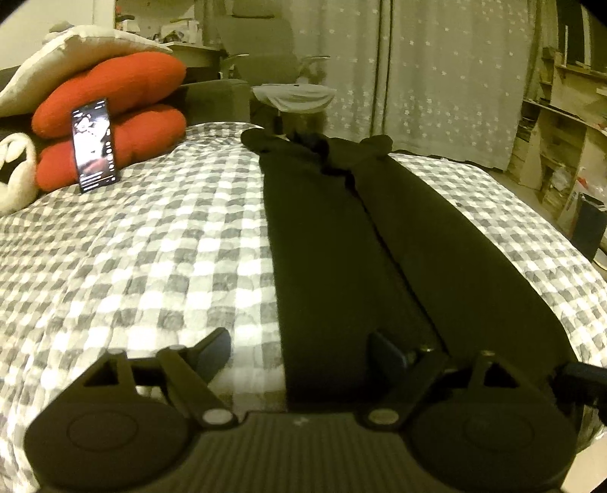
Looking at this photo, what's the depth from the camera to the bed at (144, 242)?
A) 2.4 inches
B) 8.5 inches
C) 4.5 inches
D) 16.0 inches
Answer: B) 8.5 inches
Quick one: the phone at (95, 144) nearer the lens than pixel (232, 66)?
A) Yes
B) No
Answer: A) Yes
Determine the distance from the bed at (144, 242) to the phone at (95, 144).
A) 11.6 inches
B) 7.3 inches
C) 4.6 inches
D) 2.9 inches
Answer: A) 11.6 inches
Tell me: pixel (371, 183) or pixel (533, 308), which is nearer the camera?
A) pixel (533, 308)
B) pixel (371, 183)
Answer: A) pixel (533, 308)
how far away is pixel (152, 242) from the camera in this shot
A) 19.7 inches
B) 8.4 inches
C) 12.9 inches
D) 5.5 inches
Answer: B) 8.4 inches
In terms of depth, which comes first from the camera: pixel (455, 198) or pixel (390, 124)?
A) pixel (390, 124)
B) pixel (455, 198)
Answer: B) pixel (455, 198)
